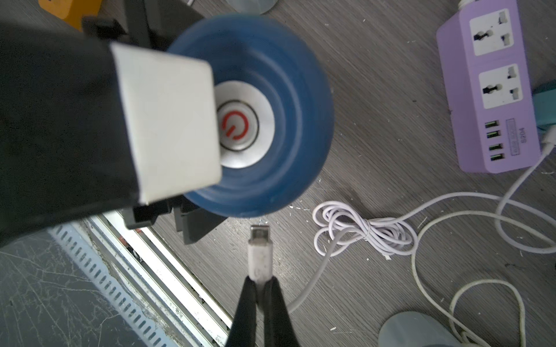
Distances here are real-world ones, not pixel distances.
The distance of pixel 36,252 from pixel 309,317 is about 17.2 inches.
Pixel 489,166 lies at roughly 7.5 inches from the camera.
Pixel 127,300 is more remote from the camera than pixel 495,317 by 2.7 inches.
The camera sees pixel 36,252 at a depth of 12.3 inches.
